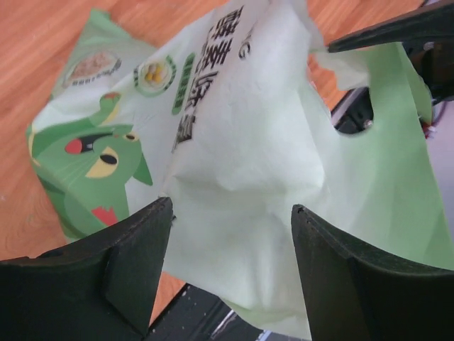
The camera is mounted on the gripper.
How much left-right adjustment before the fingers are lined up with the bag located at (257, 149)?
-> 1.4cm to the right
4cm forward along the gripper axis — would that still leave it short of the bag located at (257, 149)?
Options: Yes | No
-> No
